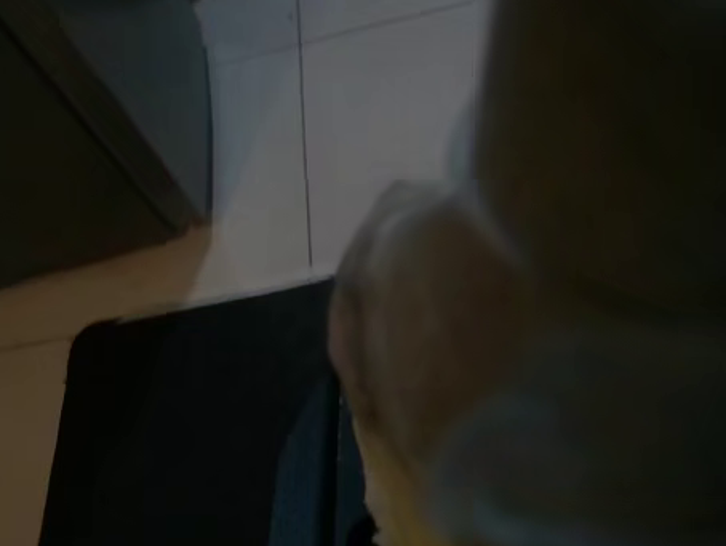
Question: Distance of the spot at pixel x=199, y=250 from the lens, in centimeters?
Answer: Looks like 96.4cm.

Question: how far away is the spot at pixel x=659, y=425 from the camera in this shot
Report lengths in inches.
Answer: About 2.8in from the camera.

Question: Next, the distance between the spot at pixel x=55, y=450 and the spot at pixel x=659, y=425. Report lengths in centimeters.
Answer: Around 91.3cm.

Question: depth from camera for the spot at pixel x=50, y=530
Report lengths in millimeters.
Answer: Close to 796mm.

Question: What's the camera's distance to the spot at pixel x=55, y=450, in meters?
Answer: Maybe 0.847m.

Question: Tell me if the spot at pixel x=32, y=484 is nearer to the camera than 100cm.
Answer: yes

